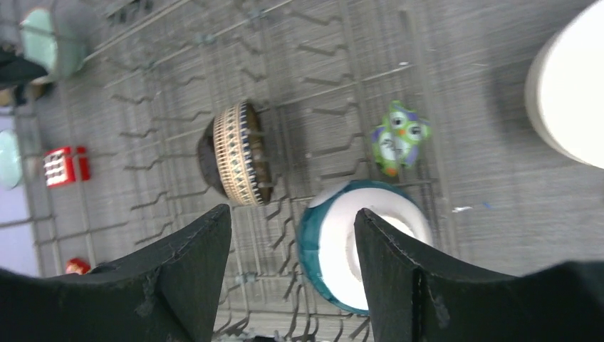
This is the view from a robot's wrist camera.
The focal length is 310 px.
The true width of the green owl toy located at <399, 135> is 51 mm.
Between the teal-and-white bowl located at <327, 256> and the green owl toy located at <399, 135>, the one that comes first in depth is the teal-and-white bowl.
The distance separating the teal-and-white bowl located at <327, 256> and the white bowl located at <563, 88> is roughly 195 mm.
